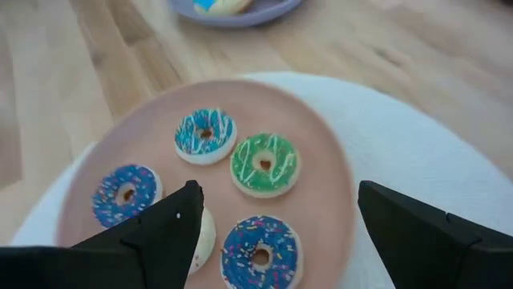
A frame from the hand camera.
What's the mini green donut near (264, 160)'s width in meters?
0.050
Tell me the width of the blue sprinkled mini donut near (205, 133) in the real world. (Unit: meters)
0.047
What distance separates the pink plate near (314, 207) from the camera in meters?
0.175
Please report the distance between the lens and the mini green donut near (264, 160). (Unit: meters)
0.190
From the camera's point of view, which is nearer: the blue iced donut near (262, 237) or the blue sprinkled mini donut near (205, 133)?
blue iced donut
